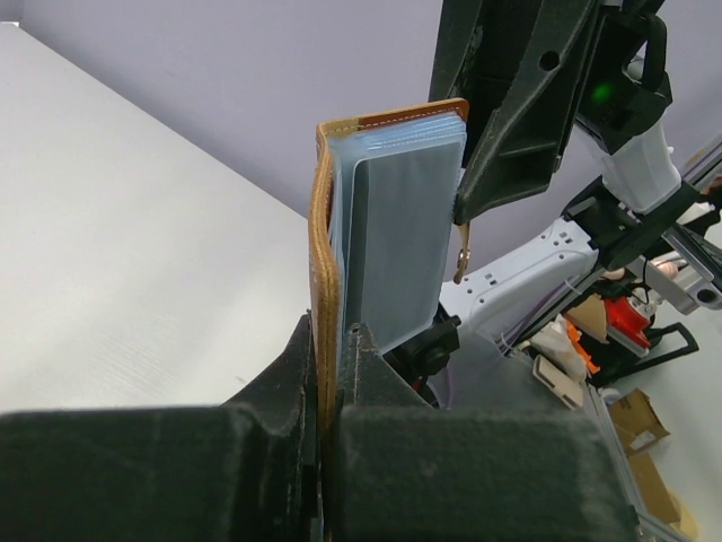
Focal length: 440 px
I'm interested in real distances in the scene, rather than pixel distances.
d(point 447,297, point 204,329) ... 286 millimeters
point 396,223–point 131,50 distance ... 774 millimeters
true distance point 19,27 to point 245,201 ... 463 millimeters
